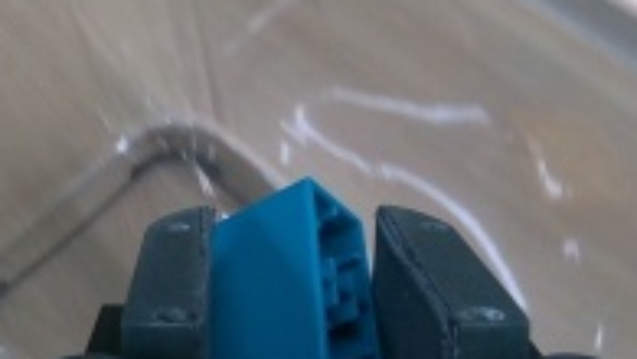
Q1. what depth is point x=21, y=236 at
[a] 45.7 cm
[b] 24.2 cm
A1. [b] 24.2 cm

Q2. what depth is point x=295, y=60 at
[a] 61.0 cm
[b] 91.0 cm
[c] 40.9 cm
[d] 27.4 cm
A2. [d] 27.4 cm

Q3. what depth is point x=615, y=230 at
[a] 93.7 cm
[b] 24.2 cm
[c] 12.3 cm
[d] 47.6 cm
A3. [b] 24.2 cm

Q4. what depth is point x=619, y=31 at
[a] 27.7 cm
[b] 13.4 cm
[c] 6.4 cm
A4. [a] 27.7 cm

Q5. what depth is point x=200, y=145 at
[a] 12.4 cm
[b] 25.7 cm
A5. [b] 25.7 cm

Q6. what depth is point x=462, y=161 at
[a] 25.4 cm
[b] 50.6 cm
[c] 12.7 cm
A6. [a] 25.4 cm

